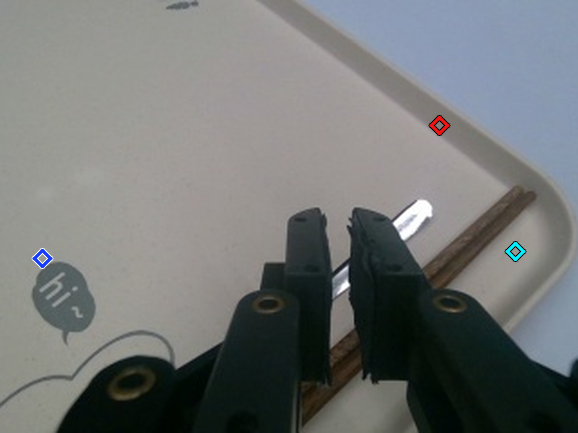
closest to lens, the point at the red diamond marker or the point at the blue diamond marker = The point at the blue diamond marker
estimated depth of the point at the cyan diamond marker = 157 mm
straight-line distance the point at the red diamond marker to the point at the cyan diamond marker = 69 mm
